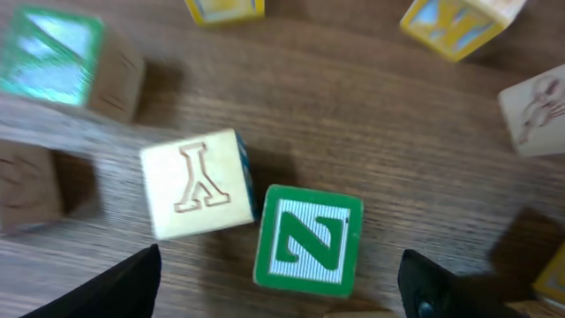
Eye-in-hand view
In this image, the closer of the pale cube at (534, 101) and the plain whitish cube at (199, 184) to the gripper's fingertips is the plain whitish cube.
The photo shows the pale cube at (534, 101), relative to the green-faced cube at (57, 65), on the right.
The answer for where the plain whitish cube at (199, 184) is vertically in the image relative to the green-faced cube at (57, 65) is down.
